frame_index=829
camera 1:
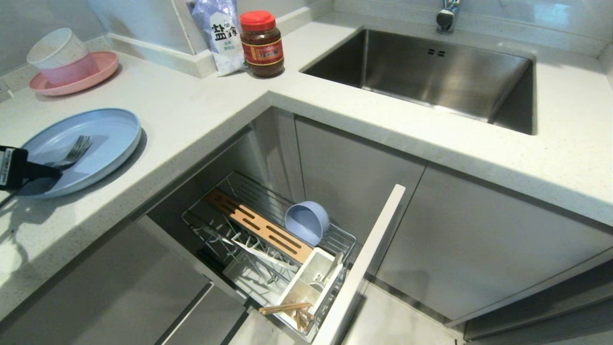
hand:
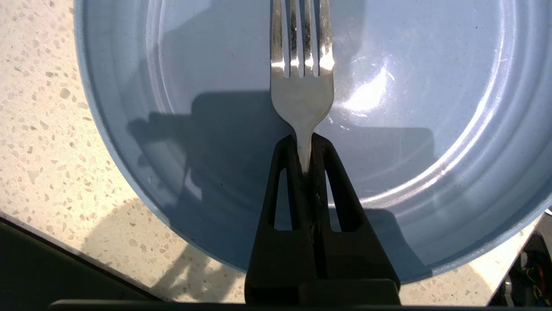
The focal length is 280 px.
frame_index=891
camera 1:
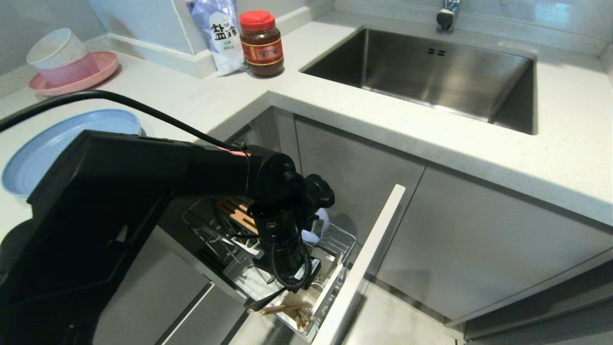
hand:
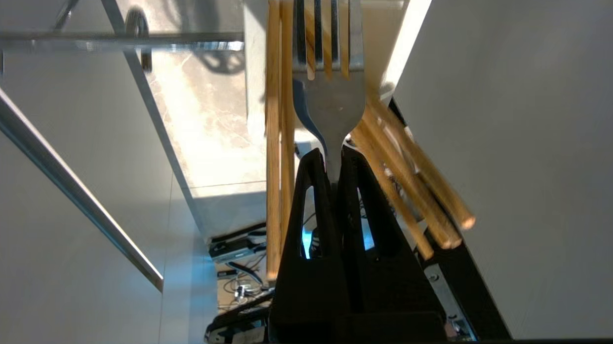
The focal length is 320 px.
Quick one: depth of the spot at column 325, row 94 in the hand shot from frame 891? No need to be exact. about 115 mm
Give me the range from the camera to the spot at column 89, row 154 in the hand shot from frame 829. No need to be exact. about 141 mm
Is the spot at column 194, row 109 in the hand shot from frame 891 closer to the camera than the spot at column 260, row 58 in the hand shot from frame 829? no
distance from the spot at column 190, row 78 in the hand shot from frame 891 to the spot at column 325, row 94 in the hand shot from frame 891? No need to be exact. about 756 mm
